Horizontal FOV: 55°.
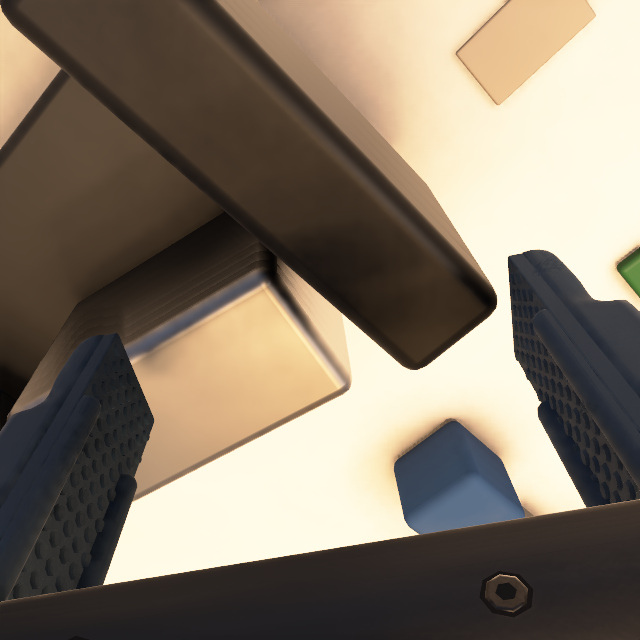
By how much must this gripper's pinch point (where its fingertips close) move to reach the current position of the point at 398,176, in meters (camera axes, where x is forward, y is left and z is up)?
(0.000, -0.020, 0.042)

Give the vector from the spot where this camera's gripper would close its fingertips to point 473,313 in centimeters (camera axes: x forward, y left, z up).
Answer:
(-0.8, -3.6, 0.7)

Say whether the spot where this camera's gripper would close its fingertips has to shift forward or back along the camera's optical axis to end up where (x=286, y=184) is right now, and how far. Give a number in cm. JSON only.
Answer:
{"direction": "back", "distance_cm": 2.6}

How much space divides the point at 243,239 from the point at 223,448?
0.07 meters

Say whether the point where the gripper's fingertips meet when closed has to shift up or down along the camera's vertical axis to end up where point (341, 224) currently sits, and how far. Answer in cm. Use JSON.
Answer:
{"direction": "up", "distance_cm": 2.6}

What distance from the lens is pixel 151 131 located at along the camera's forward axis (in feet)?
0.40

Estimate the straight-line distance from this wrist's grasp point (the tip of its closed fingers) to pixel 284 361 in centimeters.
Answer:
2.9

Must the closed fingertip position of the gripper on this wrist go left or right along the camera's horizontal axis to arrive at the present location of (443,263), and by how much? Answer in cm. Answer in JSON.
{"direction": "right", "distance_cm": 2.8}

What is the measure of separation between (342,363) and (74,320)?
0.11m

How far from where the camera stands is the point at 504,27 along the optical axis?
0.25 meters

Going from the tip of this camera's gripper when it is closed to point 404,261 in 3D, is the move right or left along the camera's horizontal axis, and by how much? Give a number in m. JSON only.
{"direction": "right", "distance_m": 0.019}

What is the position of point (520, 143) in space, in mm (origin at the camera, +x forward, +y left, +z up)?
(277, -90, 79)

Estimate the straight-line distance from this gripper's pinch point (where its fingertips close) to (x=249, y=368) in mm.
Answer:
35

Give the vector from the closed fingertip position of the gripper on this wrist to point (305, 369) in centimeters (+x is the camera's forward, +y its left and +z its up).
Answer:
(2.8, 0.4, -0.9)

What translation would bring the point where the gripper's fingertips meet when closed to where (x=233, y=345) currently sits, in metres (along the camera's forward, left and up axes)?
(0.022, 0.025, -0.002)

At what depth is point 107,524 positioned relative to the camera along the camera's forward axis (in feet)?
0.41

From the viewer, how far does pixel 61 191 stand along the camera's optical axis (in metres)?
0.23

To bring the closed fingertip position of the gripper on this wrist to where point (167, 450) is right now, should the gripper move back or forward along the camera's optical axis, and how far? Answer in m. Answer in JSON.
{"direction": "forward", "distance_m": 0.041}

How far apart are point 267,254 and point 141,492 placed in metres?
0.09

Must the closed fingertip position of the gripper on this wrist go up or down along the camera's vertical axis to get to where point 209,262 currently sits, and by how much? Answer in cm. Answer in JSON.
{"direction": "up", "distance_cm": 2.4}
